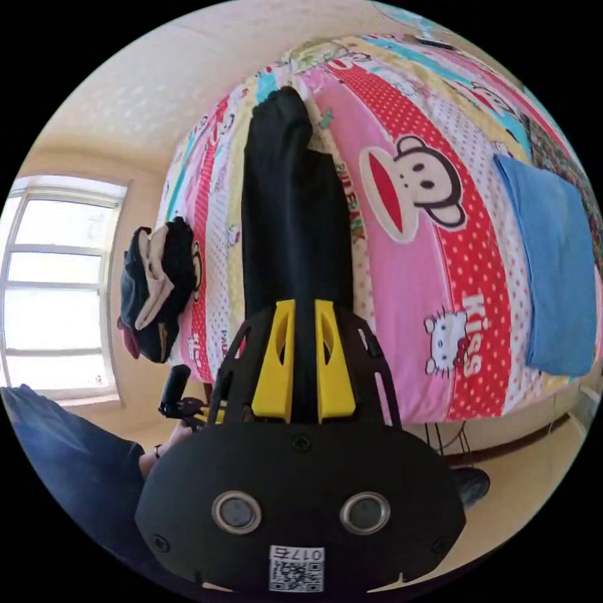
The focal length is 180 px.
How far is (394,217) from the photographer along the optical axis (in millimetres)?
199

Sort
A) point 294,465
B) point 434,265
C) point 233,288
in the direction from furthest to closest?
point 233,288, point 434,265, point 294,465

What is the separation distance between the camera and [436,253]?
17.2 cm

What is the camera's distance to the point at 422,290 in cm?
18.3

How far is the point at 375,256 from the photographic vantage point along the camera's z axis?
21.6 cm

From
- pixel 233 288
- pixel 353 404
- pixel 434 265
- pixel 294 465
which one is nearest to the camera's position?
pixel 294 465

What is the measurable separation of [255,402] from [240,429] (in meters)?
0.01

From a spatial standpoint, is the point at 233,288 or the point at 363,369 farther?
the point at 233,288

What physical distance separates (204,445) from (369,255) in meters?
0.24

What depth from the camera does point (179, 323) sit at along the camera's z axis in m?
0.51

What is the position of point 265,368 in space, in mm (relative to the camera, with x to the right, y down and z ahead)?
(-16, 27, 74)

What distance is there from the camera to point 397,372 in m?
0.19

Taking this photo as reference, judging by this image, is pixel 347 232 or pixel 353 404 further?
pixel 347 232

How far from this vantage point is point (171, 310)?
463 mm

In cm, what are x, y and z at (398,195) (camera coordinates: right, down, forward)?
(13.5, -15.7, 19.3)

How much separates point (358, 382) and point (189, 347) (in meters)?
0.55

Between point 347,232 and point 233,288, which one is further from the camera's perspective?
point 233,288

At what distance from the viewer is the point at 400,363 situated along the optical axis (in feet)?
0.63

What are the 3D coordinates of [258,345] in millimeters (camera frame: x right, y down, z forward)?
(-21, 19, 84)

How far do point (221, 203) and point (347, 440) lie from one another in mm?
519

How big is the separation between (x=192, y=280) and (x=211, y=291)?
124mm

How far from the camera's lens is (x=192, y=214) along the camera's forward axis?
1.563ft

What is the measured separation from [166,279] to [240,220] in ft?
0.83
